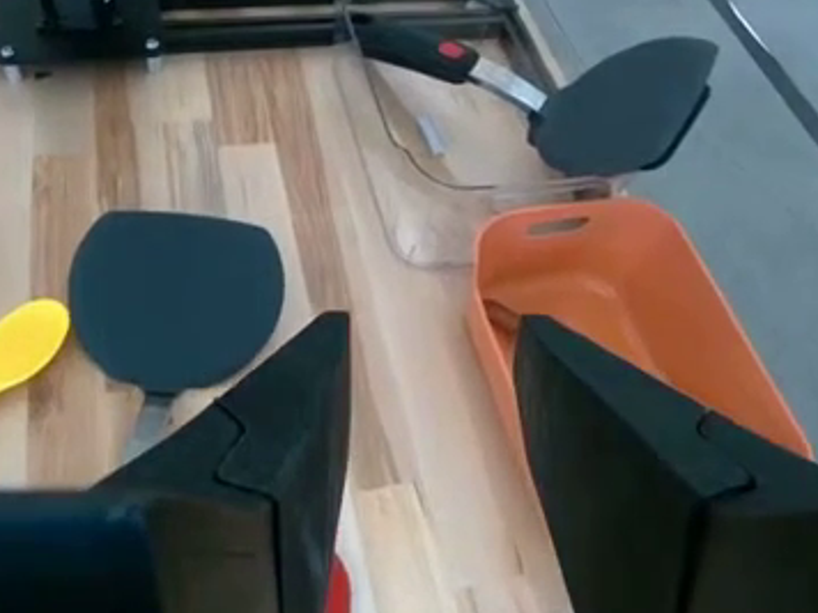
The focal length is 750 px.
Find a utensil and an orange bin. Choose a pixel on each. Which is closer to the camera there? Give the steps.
Utensil: pixel (173, 272), depth ≈ 46.3 cm
Orange bin: pixel (591, 262), depth ≈ 52.6 cm
Comparison: 46.3 < 52.6
Closer: utensil
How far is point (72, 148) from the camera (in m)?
0.547
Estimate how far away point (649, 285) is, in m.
0.506
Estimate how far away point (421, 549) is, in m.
0.419
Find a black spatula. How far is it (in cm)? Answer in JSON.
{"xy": [607, 125], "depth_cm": 48.7}
